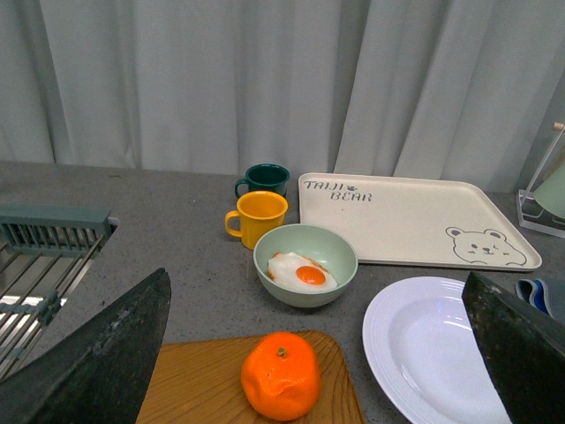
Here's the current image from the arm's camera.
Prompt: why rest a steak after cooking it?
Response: so the juices redistribute and it stays moist

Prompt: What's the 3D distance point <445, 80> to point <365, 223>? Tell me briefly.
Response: Estimated: 288 mm.

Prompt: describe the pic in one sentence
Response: A dark tabletop in front of a grey curtain holds two mugs, a green bowl with a fried egg in it, a cream tray, a white plate and an orange fruit on a brown board, with dark gripper fingers at the sides.

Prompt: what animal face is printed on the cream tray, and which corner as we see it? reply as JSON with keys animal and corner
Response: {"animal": "bear", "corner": "bottom right"}

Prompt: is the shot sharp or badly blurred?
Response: sharp overall

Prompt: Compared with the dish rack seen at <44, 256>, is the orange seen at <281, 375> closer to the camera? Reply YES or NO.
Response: YES.

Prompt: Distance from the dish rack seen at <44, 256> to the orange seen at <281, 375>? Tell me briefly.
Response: Around 508 mm.

